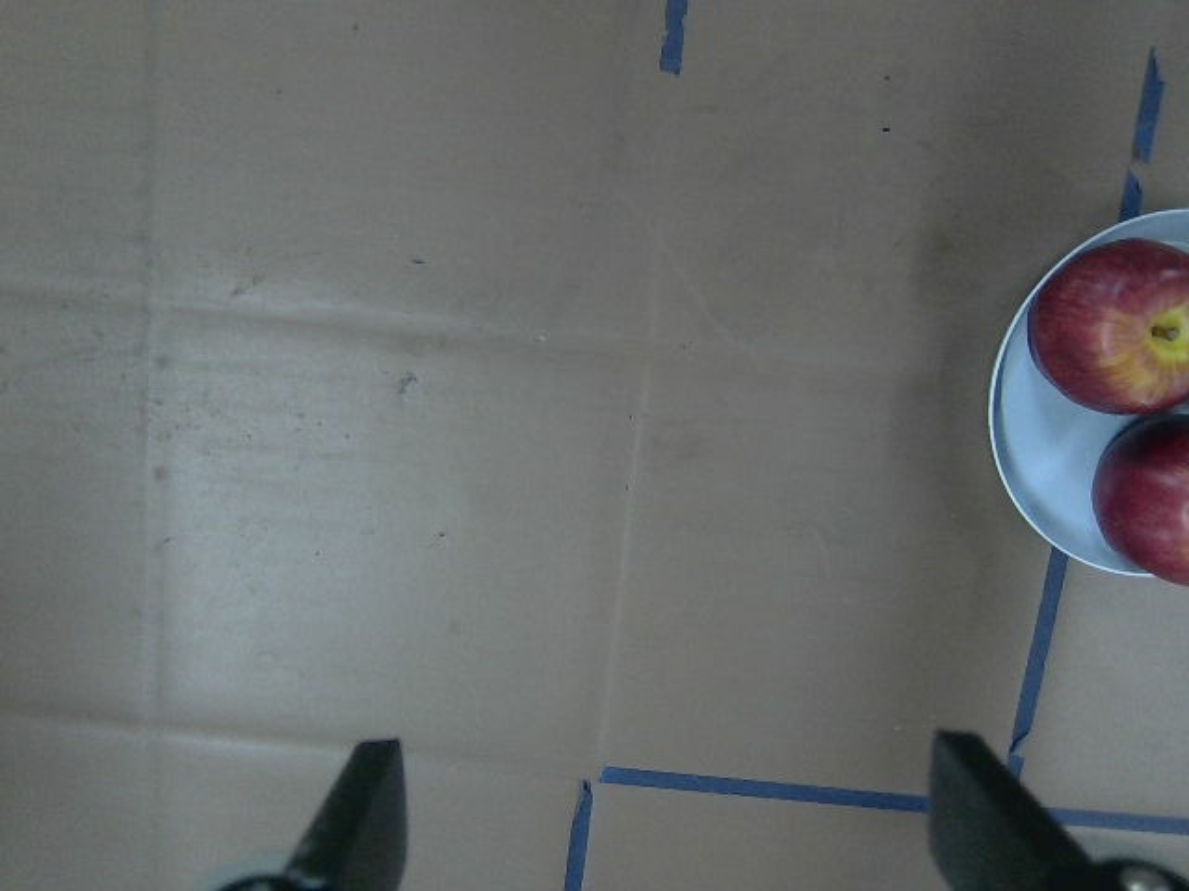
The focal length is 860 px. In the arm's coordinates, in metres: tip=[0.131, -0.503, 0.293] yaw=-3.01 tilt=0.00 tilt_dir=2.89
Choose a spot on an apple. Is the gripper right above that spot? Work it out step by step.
Apple: at (1108, 320)
Where the gripper would land: (620, 492)
Gap right in the image ≈ 0.212 m
Gap up in the image ≈ 0.082 m
Image right, in the arm's axes = (cos(yaw), sin(yaw)) = (cos(-3.01), sin(-3.01)) = (-0.991, -0.131)
Image up, in the arm's axes = (-sin(yaw), cos(yaw)) = (0.131, -0.991)
Move = gap right × image right + gap up × image up = 0.212 × (-0.991, -0.131) + 0.082 × (0.131, -0.991) = (-0.199, -0.109) m
New position = tip + move = (0.131, -0.503) + (-0.199, -0.109) = (-0.068, -0.612) m
Length of the move = √((-0.199)² + (-0.109)²) = 0.227 m
Lined up (within 0.02 m)? 0.227 ≥ 0.02, so no
